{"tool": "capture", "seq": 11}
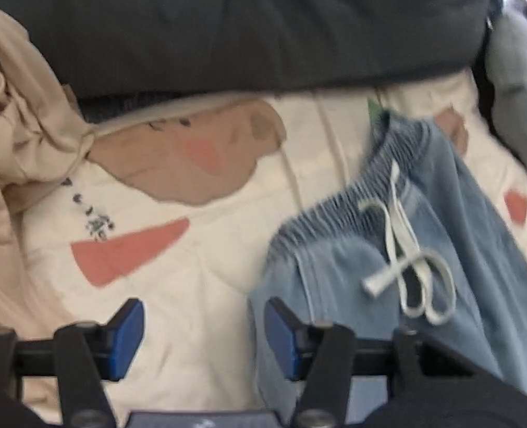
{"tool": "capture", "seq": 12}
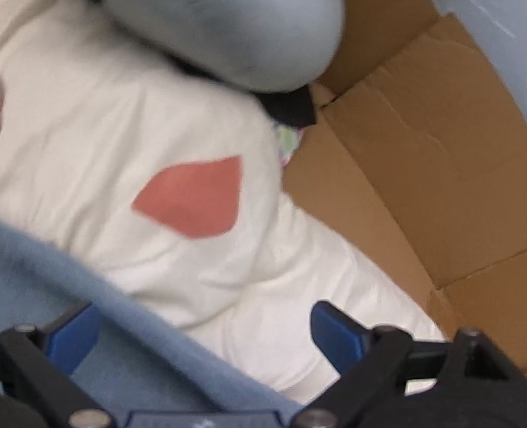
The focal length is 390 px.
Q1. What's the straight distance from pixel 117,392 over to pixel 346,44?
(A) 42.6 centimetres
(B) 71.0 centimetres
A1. A

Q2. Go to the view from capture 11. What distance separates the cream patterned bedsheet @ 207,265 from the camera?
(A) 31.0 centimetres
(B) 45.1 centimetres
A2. A

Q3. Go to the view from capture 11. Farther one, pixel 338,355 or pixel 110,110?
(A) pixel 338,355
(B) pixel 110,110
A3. B

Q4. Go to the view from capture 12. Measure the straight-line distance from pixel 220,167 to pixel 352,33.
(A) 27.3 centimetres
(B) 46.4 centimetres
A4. A

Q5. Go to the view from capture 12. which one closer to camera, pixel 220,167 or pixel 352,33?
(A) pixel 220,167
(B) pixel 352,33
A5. A

